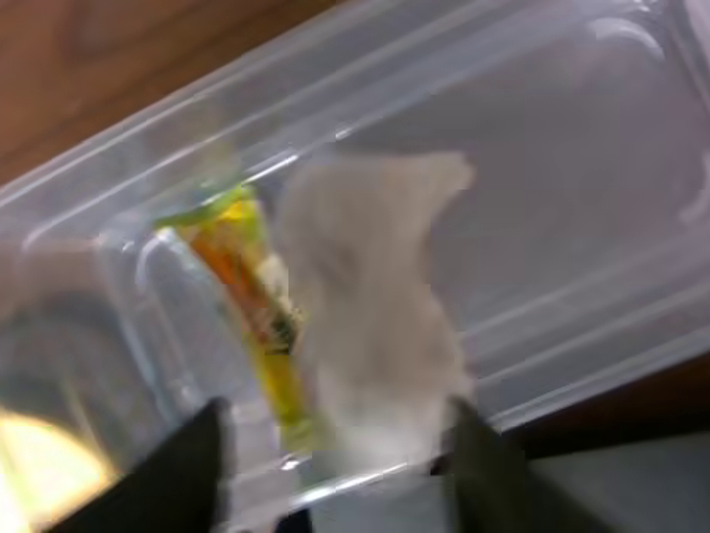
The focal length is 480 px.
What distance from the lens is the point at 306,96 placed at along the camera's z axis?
0.804 feet

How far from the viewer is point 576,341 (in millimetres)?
242

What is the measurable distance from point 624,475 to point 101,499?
0.25 meters

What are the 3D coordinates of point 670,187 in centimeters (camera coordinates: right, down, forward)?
(15.1, -3.8, 23.5)

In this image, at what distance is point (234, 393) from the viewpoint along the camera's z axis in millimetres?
253

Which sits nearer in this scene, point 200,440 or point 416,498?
point 200,440

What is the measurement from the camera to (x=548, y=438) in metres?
0.24

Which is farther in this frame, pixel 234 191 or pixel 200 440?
pixel 234 191

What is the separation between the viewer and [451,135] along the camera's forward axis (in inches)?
9.53

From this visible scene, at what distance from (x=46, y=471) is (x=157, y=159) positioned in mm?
184

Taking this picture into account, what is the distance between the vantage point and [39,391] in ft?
0.82

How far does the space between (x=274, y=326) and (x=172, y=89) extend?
0.15 m

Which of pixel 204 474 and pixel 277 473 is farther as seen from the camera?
pixel 277 473

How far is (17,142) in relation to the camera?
260 mm

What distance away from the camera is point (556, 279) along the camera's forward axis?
0.24 metres

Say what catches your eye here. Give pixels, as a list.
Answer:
- wrapper (250, 302)
- blurred paper scrap (372, 296)

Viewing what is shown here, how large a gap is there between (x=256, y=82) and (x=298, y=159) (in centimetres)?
4.6

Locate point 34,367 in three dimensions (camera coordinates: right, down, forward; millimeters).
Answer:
(-173, 55, 250)
